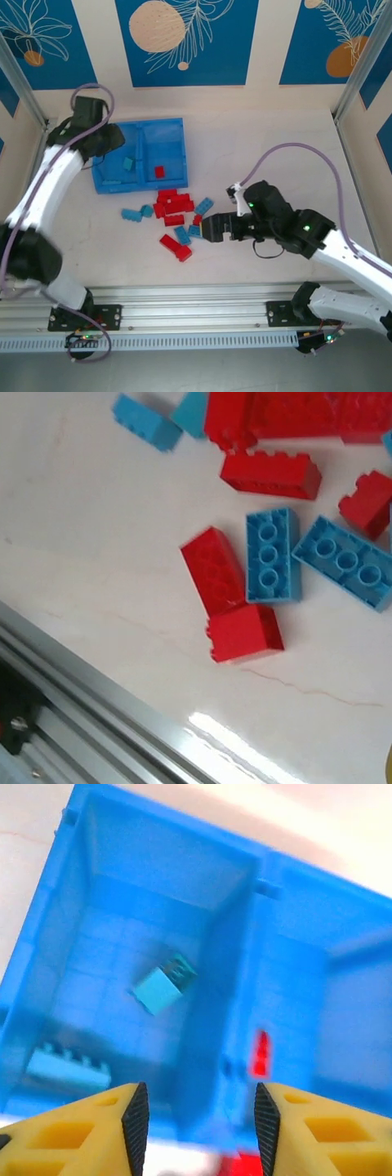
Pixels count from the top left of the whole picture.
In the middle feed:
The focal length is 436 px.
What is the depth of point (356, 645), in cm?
27.5
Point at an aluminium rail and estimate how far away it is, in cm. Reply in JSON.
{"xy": [95, 714], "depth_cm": 39.8}
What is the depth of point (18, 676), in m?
0.45
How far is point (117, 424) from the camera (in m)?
0.43
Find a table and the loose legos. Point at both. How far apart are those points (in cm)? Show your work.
Table: at (73, 516), depth ~ 44.8 cm
Loose legos: at (271, 554), depth ~ 30.1 cm
Gap across the image ~ 17.8 cm
Depth gap = 44.8 - 30.1 = 14.7 cm
Total distance = sqrt(gap across the image**2 + depth gap**2) = sqrt(17.8**2 + 14.7**2) = 23.1 cm
